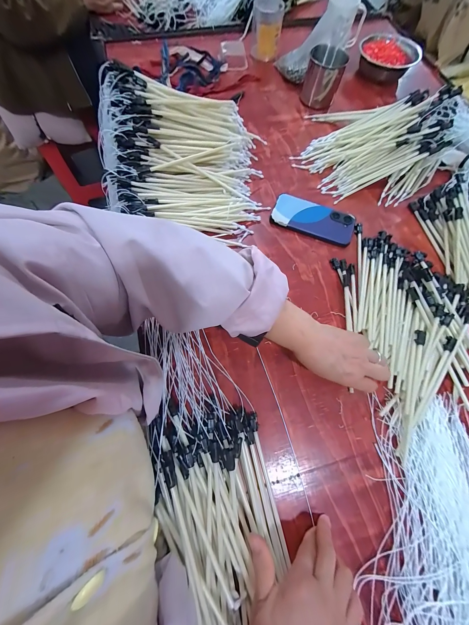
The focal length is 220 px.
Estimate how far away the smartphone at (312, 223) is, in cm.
45.7
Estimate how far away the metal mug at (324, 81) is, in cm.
56.5
